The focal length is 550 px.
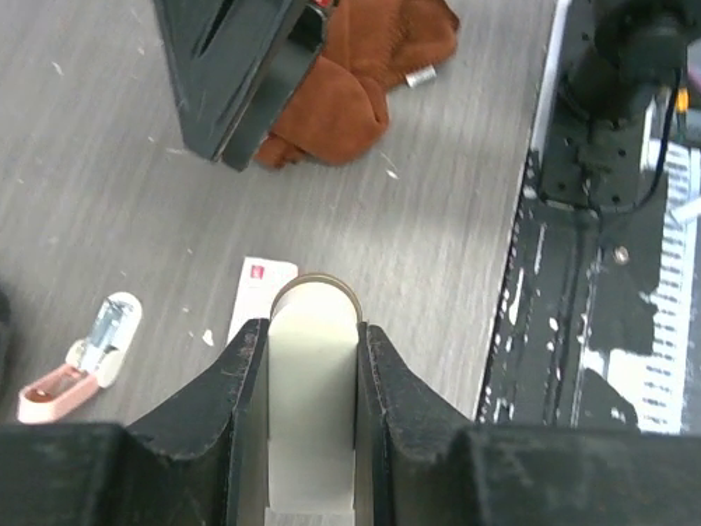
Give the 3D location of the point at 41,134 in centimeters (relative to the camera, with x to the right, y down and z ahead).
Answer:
(-25.1, -10.4, 43.0)

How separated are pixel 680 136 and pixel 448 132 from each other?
0.182 m

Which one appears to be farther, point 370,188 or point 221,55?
point 370,188

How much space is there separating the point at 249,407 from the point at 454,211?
1.143 feet

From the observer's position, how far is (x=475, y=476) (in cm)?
4.2

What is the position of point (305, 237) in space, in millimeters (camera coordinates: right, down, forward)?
(-34, -19, 410)

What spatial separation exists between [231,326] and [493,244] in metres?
0.201

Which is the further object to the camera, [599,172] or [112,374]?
[599,172]

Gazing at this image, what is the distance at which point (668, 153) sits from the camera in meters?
0.441

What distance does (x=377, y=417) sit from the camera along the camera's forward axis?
3.37 inches

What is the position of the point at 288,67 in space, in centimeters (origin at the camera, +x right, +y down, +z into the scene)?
(-3.2, -9.9, 27.9)

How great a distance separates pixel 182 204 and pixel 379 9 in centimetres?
20.7

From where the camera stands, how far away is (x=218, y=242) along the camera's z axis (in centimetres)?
40.6

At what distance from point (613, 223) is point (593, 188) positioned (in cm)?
3.0

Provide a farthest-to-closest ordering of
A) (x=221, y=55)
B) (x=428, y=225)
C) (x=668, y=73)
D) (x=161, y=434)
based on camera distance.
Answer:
(x=428, y=225) > (x=668, y=73) > (x=221, y=55) > (x=161, y=434)

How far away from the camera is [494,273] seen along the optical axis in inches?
15.99

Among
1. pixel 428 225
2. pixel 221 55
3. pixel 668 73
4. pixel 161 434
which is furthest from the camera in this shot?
pixel 428 225

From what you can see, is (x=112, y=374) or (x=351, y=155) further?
(x=351, y=155)

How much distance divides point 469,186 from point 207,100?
0.268 m

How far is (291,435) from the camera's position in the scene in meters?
0.134

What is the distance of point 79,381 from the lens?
339 millimetres

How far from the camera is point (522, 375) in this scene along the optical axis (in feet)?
1.255

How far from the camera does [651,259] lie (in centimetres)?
41.1
